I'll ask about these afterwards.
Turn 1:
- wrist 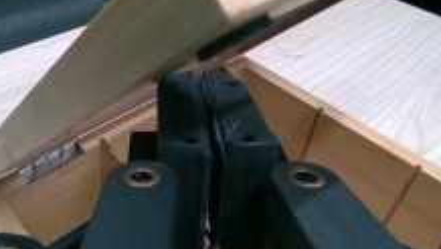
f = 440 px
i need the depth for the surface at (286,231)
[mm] 70
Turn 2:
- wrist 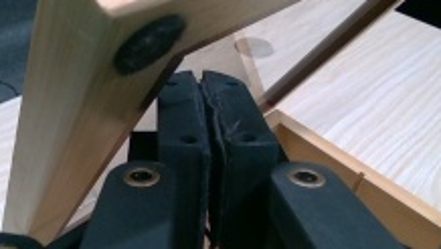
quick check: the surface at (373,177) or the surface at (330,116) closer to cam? surface at (373,177)
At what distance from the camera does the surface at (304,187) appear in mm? 74
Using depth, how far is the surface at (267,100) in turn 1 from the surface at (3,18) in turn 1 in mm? 1661
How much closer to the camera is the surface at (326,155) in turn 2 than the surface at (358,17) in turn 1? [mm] 275
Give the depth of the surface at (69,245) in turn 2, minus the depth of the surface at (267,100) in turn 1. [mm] -272
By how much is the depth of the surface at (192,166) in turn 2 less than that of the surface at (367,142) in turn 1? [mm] 222
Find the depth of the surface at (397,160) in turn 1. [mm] 294
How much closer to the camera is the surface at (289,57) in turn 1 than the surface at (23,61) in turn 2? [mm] 1009
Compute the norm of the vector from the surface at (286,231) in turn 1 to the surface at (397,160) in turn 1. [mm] 246
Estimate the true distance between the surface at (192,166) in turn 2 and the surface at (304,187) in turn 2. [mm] 19
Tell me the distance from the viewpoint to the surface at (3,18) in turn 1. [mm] 1659
